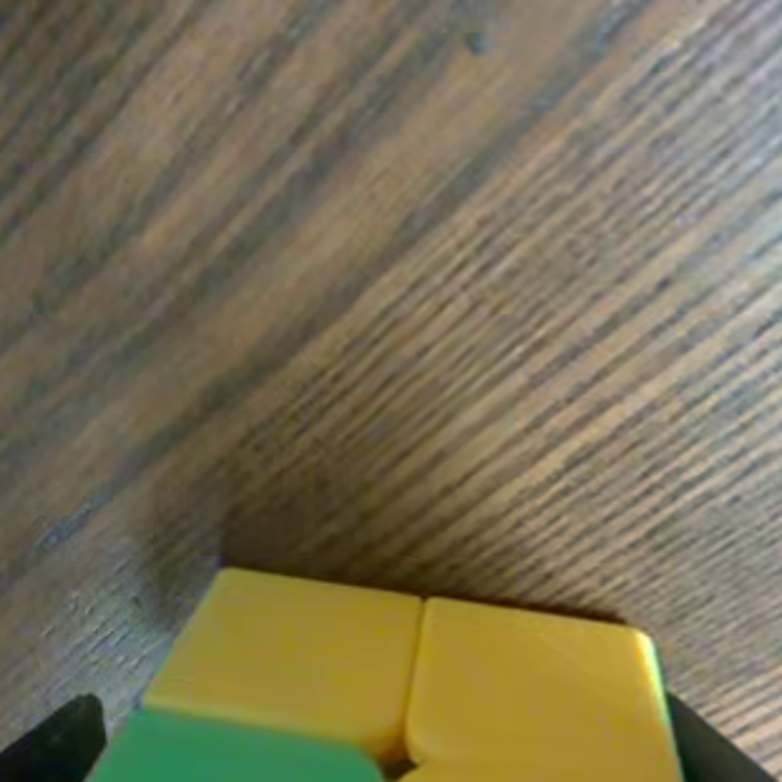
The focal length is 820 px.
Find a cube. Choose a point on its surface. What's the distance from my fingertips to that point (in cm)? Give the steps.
Where the fingertips would meet: at (345, 741), depth ≈ 9.5 cm
Cube: at (290, 660), depth ≈ 7.9 cm
Forward = object depth − fingertip depth = 7.9 − 9.5 = -1.6 cm
Right of the fingertips ≈ -0.5 cm
Down from the fingertips ≈ -1.4 cm
Straight-line distance = √(forward² + right² + down²) = √((-1.6)² + (-0.5)² + (-1.4)²) = 2.2 cm
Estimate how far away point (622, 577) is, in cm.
9.0
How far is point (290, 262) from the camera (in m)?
0.083
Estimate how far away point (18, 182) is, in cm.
8.5
